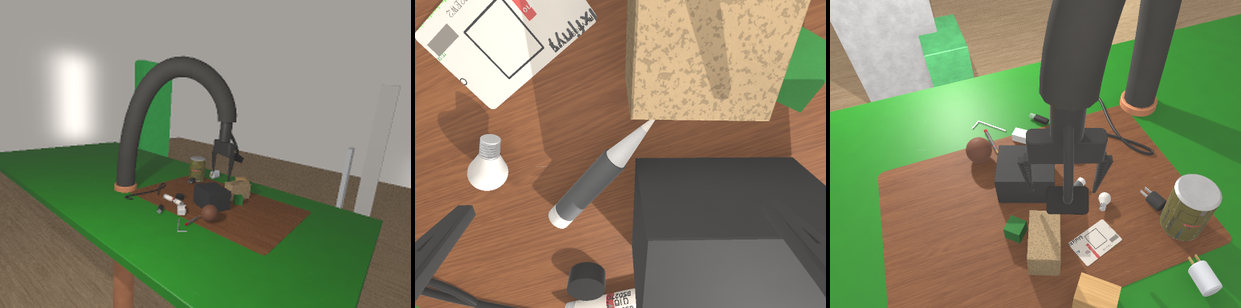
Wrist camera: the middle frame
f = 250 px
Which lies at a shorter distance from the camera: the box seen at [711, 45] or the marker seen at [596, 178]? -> The box.
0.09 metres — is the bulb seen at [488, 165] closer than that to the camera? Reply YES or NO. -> NO.
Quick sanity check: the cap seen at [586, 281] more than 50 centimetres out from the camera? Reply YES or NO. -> NO.
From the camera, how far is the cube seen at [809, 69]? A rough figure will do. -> 12 centimetres.
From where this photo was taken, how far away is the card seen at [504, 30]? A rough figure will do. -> 13 centimetres.
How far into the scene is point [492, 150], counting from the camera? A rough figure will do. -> 15 centimetres.
